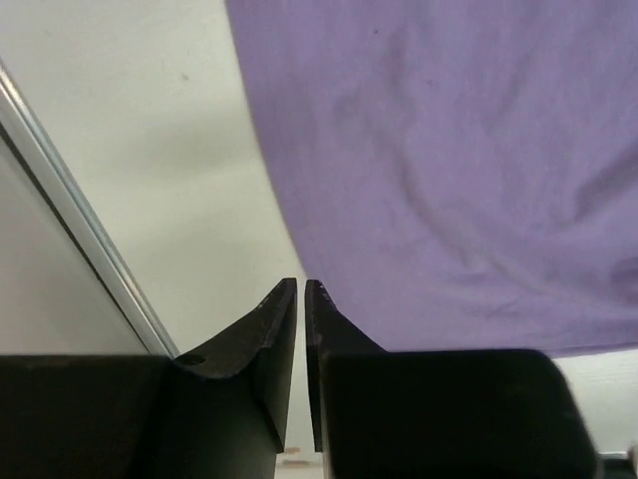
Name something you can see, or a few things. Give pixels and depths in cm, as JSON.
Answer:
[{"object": "cloth", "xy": [449, 150], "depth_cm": 20.7}, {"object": "metal rail", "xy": [70, 220], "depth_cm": 27.8}]

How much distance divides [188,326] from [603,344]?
11.50 inches

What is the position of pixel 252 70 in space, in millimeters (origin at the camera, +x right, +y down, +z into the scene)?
(-31, -91, 201)

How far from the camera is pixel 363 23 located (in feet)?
0.601

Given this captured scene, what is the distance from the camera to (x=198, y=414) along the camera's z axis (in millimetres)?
50

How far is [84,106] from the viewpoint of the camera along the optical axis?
22.3 centimetres

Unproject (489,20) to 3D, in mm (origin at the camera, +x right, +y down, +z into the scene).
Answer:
(81, -102, 176)

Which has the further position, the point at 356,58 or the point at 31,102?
the point at 31,102

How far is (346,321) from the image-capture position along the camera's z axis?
98mm

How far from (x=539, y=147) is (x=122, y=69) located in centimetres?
22.6

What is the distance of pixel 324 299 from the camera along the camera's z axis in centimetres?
11.5

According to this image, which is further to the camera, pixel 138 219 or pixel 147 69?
pixel 138 219

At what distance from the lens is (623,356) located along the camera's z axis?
257 mm

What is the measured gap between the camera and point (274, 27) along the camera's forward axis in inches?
7.45

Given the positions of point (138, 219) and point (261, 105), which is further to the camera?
point (138, 219)

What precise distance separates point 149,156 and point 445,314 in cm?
21.5

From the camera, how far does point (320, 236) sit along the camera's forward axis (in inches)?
9.62

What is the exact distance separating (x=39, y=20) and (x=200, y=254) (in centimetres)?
15.5
